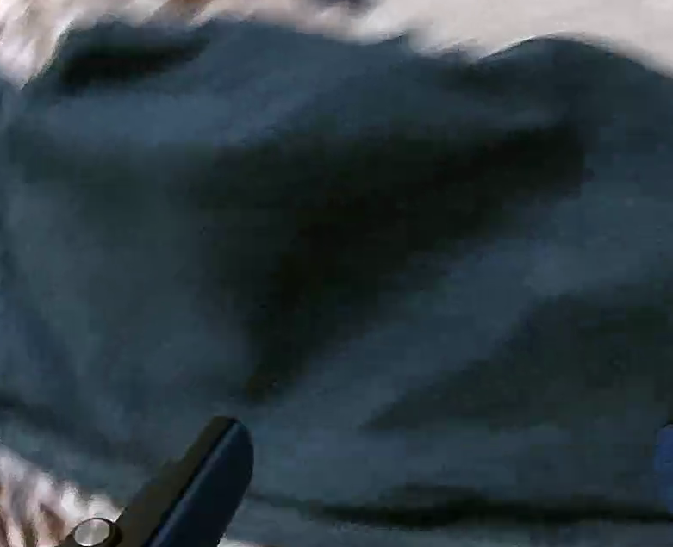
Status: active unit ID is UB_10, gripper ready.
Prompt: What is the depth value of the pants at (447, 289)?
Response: 16.5 cm.

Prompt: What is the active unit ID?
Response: The active unit ID is UB_10.

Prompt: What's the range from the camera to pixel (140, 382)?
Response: 19.9 cm.

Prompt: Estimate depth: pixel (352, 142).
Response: 16.2 cm.

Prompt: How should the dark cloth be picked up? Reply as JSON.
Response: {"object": "dark cloth", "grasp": "pinch a raised fold or an edge", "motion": "lift slowly so it doesn't snag"}

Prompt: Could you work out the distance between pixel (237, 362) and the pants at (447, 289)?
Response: 7.8 cm.

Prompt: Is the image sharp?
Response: No, the image is quite blurry, especially on the fabric.

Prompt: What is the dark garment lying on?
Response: It is lying on a pale surface with brownish patches.

